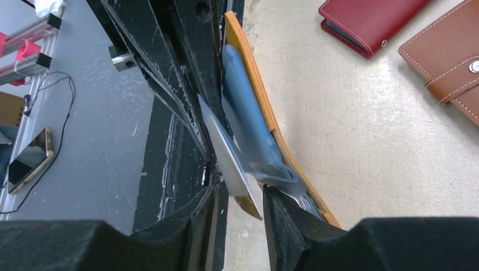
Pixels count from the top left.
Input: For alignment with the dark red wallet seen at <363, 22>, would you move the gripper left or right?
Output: right
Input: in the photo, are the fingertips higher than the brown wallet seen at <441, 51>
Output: no
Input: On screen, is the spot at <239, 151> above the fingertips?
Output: yes
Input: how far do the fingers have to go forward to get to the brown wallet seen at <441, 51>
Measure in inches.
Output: about 4.1 in
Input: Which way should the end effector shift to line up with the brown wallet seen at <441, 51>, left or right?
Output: right
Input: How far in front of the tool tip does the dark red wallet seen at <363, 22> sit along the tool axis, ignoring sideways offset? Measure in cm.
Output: about 15.9 cm
